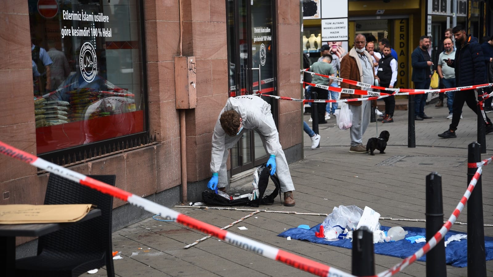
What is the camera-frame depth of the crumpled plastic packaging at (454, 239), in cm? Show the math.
Opposite edges: (444, 243), (466, 234)
Physical size across the line of sight ≈ 20.8 cm
Size in pixels = sqrt((466 - 444)^2 + (243 - 234)^2) = 24 px
Focal length ≈ 600 px
Distance from the camera = focal length * physical size / size in pixels = 600 * 20.8 / 24 = 520.0 cm
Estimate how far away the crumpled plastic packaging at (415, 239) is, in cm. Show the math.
Opposite edges: (406, 240), (425, 237)
Physical size across the line of sight ≈ 16.6 cm
Size in pixels = sqrt((425 - 406)^2 + (240 - 237)^2) = 19 px
Distance from the camera = focal length * physical size / size in pixels = 600 * 16.6 / 19 = 524.2 cm
